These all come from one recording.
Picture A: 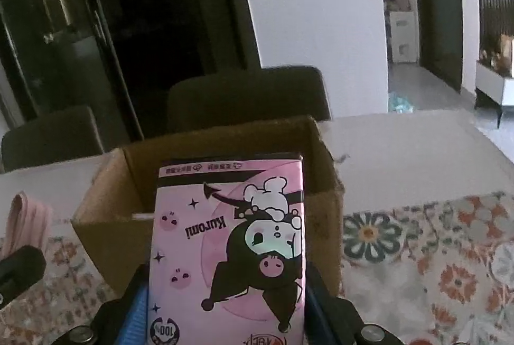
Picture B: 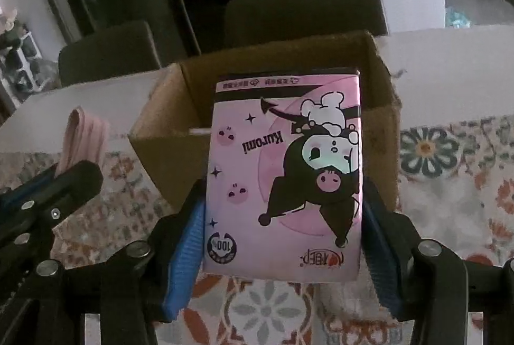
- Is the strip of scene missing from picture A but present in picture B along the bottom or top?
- Bottom.
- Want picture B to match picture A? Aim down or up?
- Up.
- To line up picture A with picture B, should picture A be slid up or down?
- Up.
